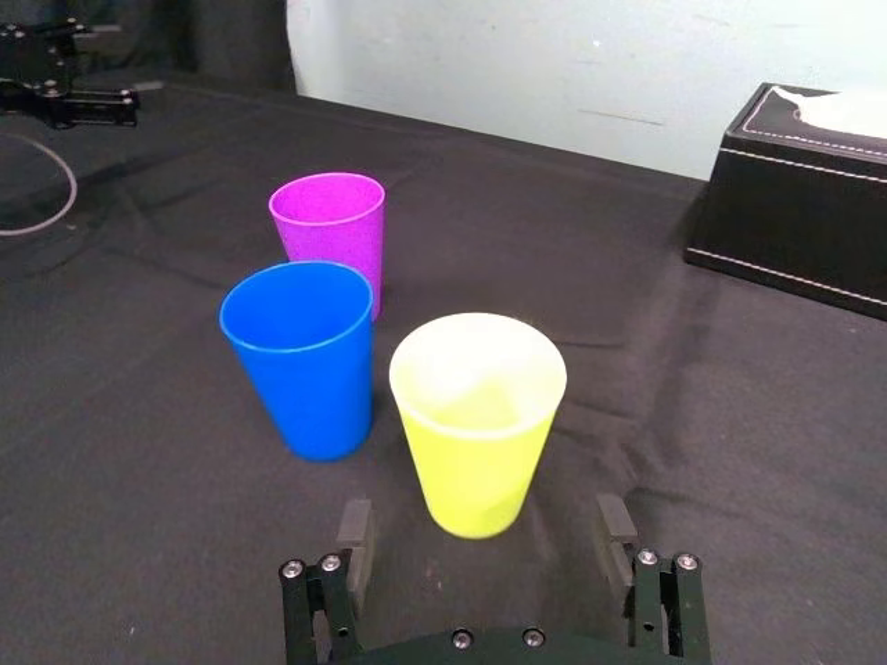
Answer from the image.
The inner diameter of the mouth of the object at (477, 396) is 2.2 inches.
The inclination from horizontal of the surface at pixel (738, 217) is 89 deg.
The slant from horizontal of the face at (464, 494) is 82 deg.
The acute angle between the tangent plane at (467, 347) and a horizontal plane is 80 deg.
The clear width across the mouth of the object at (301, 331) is 2.4 inches.
